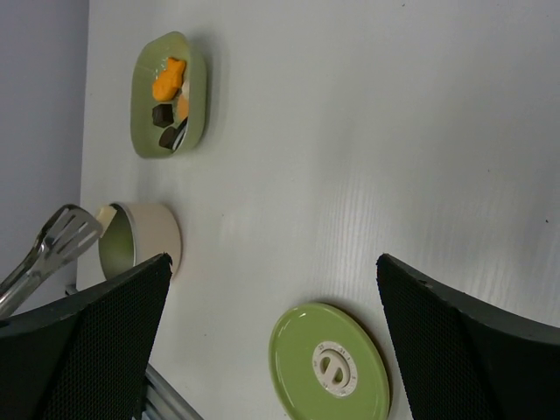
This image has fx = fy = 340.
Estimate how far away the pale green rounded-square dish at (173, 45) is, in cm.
38.9
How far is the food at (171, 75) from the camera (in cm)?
44.1
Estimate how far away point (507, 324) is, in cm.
7.3
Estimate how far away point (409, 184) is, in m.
0.239
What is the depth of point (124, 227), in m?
0.457
